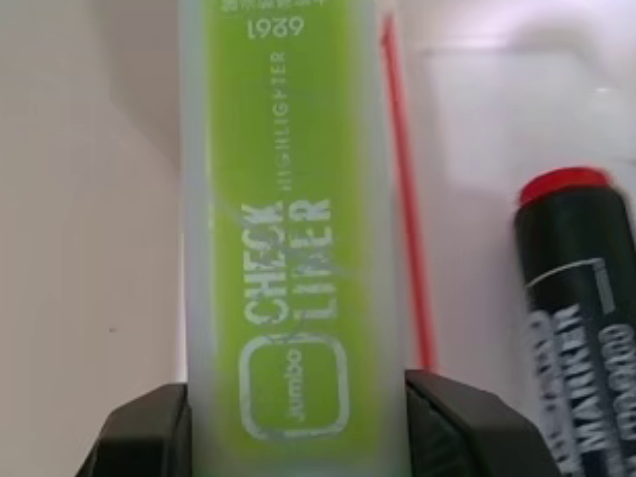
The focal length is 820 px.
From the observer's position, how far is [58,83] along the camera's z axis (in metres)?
0.188

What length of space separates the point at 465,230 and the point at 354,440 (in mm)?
70

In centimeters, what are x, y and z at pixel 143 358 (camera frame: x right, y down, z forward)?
(-3.3, 2.3, 15.2)

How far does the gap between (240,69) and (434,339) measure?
0.061m

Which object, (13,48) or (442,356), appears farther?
(13,48)

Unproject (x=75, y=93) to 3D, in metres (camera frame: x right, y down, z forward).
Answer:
(-0.056, -0.033, 0.186)

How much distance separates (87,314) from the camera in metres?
0.157

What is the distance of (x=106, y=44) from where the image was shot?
0.634ft

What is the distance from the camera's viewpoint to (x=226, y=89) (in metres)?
0.101

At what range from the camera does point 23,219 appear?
16.9cm

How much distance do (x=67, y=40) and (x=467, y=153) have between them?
0.100 m

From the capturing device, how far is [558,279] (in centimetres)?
13.2

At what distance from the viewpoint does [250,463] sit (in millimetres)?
87

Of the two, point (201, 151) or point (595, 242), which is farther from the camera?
point (595, 242)

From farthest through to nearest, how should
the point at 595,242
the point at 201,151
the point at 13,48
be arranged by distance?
the point at 13,48 > the point at 595,242 > the point at 201,151

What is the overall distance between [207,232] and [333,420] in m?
0.026

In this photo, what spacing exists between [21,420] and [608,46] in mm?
132

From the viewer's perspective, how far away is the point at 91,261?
164 millimetres

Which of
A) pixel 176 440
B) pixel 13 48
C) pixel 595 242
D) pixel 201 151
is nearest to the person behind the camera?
pixel 176 440

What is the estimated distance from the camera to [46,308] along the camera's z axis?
158 mm

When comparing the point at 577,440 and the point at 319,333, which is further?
the point at 577,440

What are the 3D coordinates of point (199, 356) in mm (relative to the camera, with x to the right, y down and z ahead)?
(-14, 13, 91)
